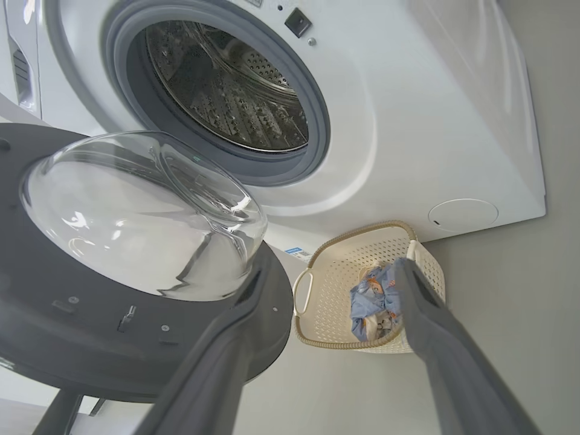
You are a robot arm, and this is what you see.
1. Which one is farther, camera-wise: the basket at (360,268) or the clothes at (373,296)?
the basket
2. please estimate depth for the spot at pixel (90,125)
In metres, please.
0.564 m
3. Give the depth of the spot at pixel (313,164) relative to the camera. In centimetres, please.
48.9 cm
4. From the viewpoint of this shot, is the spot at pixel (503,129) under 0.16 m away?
no
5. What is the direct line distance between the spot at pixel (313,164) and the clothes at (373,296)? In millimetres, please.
264 mm
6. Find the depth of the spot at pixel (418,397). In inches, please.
18.1 in
